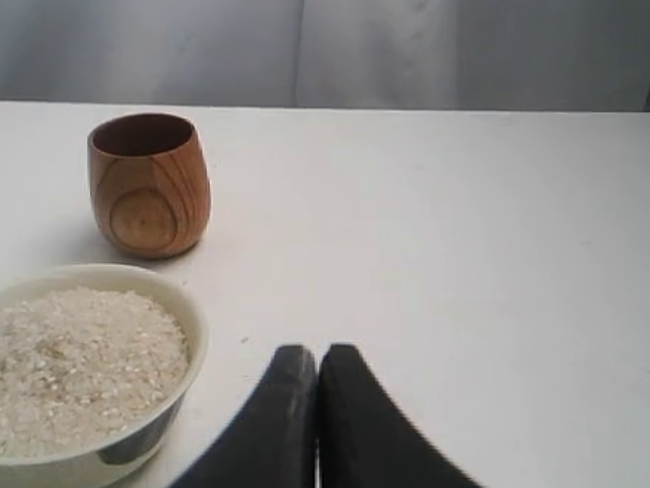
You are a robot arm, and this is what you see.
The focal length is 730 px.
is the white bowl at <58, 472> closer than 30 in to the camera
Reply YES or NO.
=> YES
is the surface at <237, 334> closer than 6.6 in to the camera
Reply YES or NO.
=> NO
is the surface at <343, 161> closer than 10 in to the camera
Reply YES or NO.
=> NO
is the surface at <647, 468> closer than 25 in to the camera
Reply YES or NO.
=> YES
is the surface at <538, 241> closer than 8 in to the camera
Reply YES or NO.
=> NO
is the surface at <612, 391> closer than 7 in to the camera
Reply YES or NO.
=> NO
